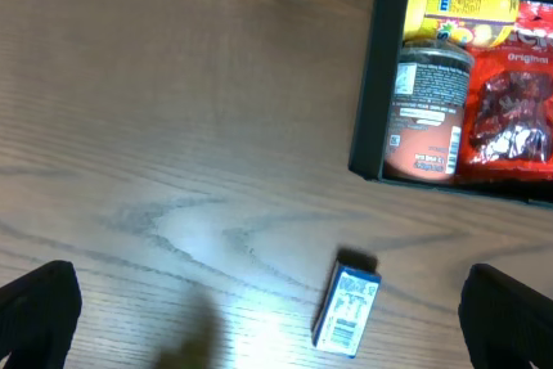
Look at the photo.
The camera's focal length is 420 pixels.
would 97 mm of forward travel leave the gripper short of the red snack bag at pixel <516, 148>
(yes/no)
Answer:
Yes.
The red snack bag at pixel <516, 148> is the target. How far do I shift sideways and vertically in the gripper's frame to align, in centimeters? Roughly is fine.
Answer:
Right 20 cm; down 8 cm.
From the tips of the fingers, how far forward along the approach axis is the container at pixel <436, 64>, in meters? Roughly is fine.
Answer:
0.23 m.
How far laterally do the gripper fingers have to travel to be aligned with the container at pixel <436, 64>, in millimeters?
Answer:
Right 127 mm.
